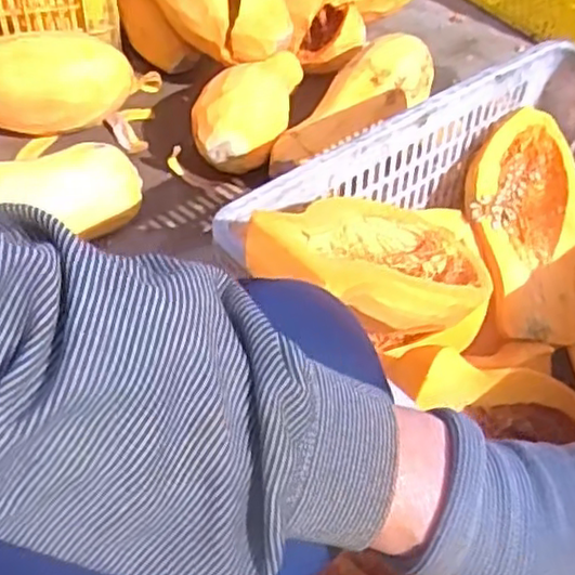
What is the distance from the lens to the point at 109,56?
1.086 m

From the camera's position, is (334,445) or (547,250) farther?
(547,250)

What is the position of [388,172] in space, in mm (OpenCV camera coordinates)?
(106, -121, 771)

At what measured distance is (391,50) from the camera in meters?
1.079

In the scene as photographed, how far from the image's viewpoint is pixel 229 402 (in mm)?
241

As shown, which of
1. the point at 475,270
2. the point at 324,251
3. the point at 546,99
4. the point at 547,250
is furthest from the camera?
the point at 546,99

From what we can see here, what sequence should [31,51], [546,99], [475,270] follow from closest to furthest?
[475,270], [546,99], [31,51]

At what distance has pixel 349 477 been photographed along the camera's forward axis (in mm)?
252

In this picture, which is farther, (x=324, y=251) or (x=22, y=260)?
(x=324, y=251)

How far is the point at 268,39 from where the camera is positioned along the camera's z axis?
1075mm

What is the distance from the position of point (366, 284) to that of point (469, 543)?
308 mm

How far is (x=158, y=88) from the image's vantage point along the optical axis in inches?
47.32

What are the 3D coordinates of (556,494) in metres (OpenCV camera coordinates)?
(0.103, 0.079, 0.282)

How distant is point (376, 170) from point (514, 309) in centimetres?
21.2

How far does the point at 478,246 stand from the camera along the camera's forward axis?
0.806m

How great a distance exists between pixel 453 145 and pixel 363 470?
0.647 metres

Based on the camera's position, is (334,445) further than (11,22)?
No

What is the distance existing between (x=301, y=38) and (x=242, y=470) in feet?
3.653

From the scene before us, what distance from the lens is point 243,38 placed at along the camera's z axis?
107.9 centimetres

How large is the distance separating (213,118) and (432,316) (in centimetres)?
49.6

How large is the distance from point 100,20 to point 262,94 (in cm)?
32.5

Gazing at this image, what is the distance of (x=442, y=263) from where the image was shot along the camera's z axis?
74.4 centimetres

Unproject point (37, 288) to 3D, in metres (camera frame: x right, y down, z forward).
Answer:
(-0.073, 0.000, 0.218)
